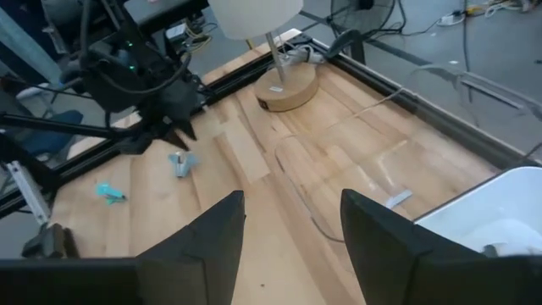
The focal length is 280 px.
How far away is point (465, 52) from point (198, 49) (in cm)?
285.1

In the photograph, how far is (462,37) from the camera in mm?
1920

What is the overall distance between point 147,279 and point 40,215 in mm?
752

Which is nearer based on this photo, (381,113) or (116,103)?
(116,103)

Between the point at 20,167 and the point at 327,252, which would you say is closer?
the point at 327,252

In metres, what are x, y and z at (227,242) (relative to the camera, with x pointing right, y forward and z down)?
(-0.011, 0.076, 0.024)

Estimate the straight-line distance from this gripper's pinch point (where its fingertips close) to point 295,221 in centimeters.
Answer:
29.7

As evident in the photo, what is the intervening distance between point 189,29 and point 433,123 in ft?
13.827

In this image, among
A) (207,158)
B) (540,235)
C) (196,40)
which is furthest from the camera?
(196,40)

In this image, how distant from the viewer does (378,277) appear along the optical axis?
7.7cm

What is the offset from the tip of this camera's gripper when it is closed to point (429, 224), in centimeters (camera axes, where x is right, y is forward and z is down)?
(14.6, 15.6, 4.9)

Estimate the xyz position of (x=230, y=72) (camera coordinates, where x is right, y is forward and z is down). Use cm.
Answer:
(-10.8, 77.5, -23.2)

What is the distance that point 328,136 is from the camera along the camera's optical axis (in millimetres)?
488

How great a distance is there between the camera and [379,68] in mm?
2008

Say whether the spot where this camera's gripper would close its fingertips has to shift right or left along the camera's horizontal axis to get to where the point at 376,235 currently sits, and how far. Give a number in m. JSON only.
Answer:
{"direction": "right", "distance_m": 0.020}

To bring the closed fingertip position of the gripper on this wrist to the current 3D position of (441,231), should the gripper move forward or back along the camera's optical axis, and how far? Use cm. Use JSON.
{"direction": "forward", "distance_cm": 17.4}

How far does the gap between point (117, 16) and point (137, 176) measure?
0.343 meters

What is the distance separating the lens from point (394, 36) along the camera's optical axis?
2234 mm

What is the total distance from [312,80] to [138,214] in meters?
0.431

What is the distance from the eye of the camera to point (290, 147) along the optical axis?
0.499 m

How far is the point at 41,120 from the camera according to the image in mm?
583

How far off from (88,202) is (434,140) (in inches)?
26.63

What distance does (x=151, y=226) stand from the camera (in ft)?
1.579

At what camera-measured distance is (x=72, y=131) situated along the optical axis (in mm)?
611

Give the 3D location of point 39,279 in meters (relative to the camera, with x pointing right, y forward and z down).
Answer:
(-0.030, 0.035, 0.016)

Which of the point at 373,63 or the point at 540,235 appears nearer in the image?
the point at 540,235

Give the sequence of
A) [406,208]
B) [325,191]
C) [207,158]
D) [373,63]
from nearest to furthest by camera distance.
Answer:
[406,208], [325,191], [207,158], [373,63]
